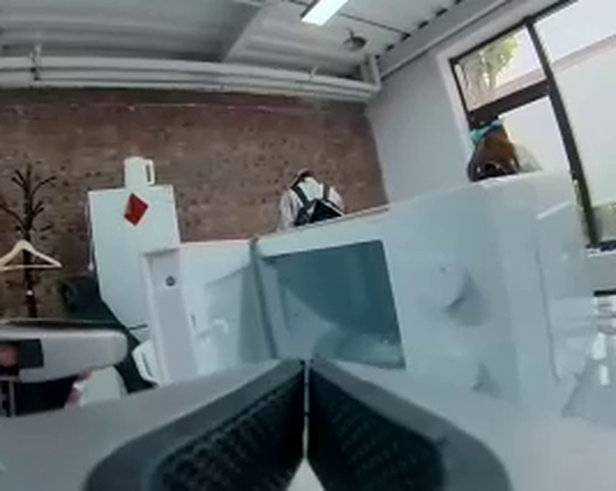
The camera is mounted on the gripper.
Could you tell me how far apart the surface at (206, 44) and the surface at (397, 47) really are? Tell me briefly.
They're about 1.98 m apart.
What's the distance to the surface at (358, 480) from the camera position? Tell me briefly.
Roughly 0.09 m from the viewpoint.
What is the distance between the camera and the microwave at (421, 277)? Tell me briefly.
The depth is 0.29 m.
